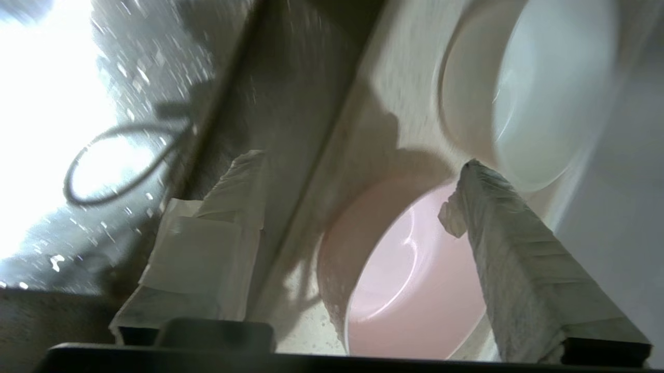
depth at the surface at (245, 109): 29 centimetres
